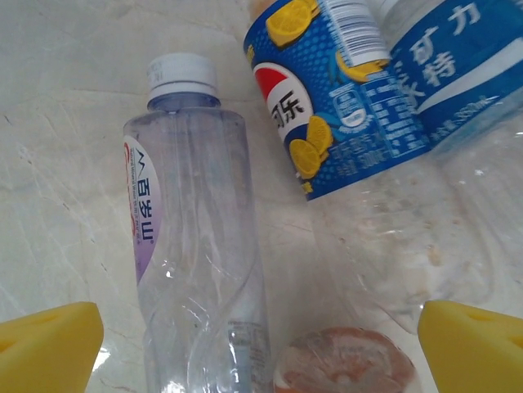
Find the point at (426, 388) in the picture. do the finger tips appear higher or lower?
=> Higher
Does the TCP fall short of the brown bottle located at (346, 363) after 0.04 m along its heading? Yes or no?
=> No
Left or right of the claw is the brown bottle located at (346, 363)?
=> Right
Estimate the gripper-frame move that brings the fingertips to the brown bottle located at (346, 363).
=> Right by 0.036 m / down by 0.047 m / forward by 0.020 m
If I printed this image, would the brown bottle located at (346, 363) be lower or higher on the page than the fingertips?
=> Lower
